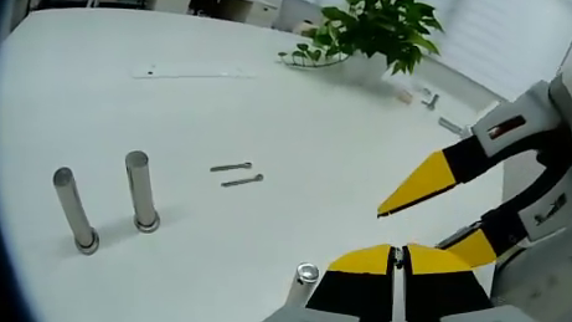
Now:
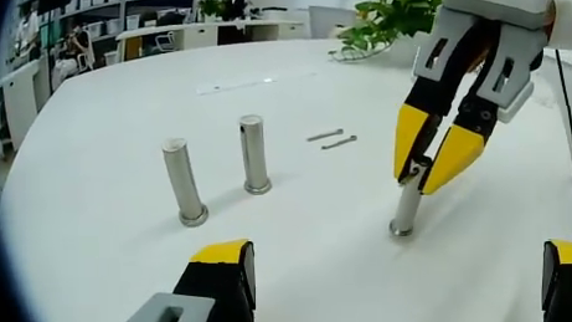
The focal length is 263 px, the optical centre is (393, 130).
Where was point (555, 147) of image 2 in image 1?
hidden
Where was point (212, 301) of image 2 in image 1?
on the gripper
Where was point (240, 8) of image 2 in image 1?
out of view
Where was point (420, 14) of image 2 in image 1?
[383, 35]
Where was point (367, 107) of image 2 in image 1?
[292, 135]
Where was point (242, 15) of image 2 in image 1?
out of view
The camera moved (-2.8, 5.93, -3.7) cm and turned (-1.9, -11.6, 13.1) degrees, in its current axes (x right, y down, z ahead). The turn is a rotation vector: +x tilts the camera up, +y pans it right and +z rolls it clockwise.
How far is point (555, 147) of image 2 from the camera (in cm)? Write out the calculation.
Match in image 1: hidden, so can't triangulate
Depth ≈ 43.0 cm
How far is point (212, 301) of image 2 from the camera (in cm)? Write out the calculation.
Match in image 1: it moves with the camera, so can't triangulate
Depth ≈ 5.2 cm
